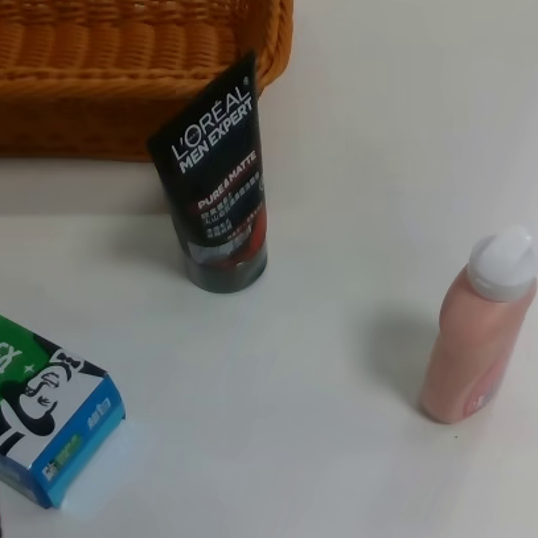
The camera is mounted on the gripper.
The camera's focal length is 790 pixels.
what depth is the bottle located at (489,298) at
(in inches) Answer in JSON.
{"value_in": 13.0}

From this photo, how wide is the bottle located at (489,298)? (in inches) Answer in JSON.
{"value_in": 1.4}

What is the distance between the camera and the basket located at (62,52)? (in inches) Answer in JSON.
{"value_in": 21.9}

